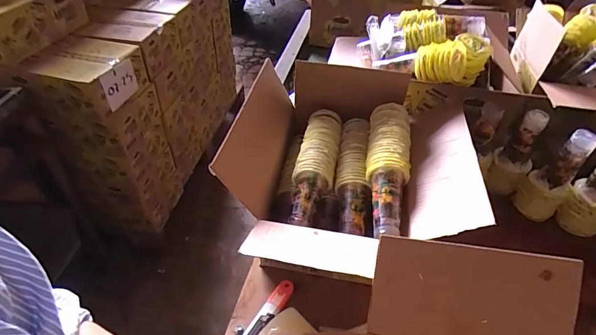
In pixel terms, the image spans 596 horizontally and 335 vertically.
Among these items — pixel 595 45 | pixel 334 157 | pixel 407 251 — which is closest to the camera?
pixel 407 251

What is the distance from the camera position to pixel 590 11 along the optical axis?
0.931m

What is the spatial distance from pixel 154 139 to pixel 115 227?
0.384 m

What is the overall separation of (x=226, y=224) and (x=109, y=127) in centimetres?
68.3

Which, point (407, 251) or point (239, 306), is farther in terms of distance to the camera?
point (239, 306)

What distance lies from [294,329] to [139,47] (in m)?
0.995

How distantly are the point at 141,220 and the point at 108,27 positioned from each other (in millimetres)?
681

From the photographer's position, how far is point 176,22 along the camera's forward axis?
134.8 centimetres

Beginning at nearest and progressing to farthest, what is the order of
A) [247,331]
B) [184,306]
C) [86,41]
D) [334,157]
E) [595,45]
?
1. [247,331]
2. [334,157]
3. [595,45]
4. [86,41]
5. [184,306]

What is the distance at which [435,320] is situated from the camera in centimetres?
43.5

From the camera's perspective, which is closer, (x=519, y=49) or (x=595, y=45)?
(x=595, y=45)

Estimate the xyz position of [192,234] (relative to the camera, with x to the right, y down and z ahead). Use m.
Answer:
(-0.439, 0.278, 1.528)

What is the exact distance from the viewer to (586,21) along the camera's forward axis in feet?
3.006

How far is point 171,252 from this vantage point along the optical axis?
142.5cm

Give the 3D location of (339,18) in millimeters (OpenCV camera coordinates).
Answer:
(132, -477, 1177)

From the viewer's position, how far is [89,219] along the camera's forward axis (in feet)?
4.389

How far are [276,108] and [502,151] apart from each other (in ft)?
1.679

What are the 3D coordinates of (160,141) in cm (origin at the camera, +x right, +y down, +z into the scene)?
(-49.5, -9.4, 132.7)

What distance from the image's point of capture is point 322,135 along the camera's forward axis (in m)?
0.722

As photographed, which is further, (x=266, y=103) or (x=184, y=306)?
(x=184, y=306)

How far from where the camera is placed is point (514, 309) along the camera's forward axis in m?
0.425

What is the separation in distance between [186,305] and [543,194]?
1.222 m

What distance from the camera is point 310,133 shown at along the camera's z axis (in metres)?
0.736
